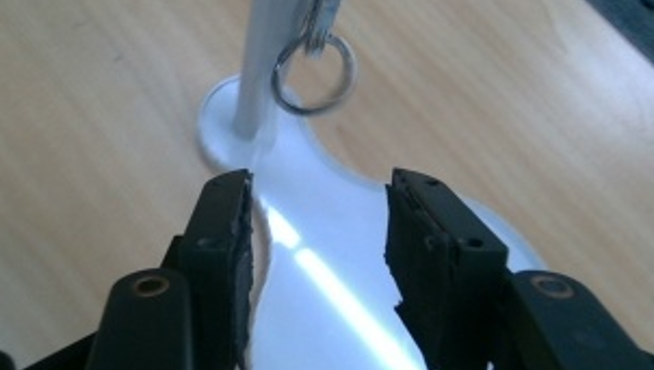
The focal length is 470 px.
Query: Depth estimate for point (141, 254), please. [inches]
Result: 9.1 inches.
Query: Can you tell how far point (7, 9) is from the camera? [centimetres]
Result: 25.1 centimetres.
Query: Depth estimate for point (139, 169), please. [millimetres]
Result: 243 millimetres.
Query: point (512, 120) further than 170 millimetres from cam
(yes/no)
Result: Yes.
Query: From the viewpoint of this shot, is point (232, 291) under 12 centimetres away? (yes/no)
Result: Yes.
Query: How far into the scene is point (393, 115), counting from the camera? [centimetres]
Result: 28.9 centimetres.
